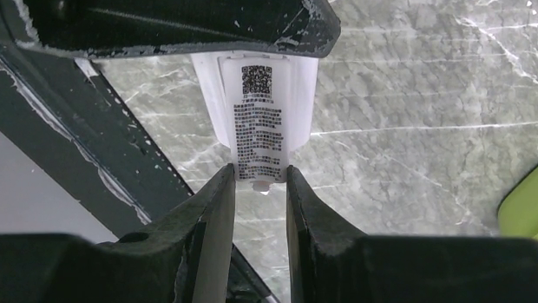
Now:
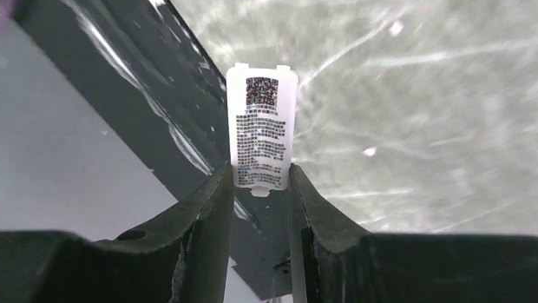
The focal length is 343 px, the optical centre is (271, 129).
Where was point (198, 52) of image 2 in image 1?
[126, 114]
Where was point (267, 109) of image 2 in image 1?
moved
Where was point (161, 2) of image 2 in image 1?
[94, 74]
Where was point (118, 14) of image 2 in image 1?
[52, 79]
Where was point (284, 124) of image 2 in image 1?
moved
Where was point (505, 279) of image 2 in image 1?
on the gripper
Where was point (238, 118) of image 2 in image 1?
moved
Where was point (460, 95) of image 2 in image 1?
[331, 156]
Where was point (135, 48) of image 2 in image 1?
[68, 107]
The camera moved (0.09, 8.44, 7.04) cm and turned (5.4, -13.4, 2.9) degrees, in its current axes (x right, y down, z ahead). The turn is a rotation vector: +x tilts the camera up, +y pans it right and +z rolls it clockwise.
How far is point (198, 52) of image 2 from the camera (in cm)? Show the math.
In image 1: (126, 114)
Lens distortion: small
With the camera's turn undone = (126, 114) rotated by (-5.4, 13.4, -2.9) degrees = (214, 151)
Disparity in y = 151 - 52 = 99 px
Pixels from centre = 151 - 129 = 22 px
Depth = (focal length * move down - pixels from centre * move ahead) / disparity = (343 * 8.44 - 22 * 7.04) / 99 = (2894.92 - 154.88) / 99 = 2740.04 / 99 = 27.7 cm
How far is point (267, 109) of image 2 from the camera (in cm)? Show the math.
In image 1: it moved, so can't triangulate
Depth by eye: about 12.8 cm
